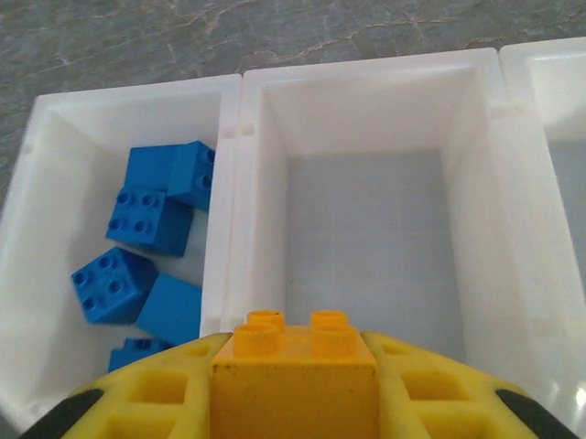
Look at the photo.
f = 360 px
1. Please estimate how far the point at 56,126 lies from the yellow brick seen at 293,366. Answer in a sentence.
As the crow flies, the point at 56,126 to the yellow brick seen at 293,366 is 20.4 cm.
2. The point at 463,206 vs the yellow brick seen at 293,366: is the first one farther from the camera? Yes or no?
Yes
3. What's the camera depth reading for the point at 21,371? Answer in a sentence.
From the lens, the point at 21,371 is about 17.4 cm away.
